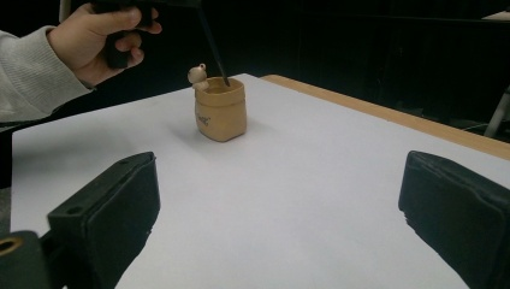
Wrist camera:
Prompt: gripper aperture needed for the cup? Report lengths in millimetres. Number only.
Response: 75

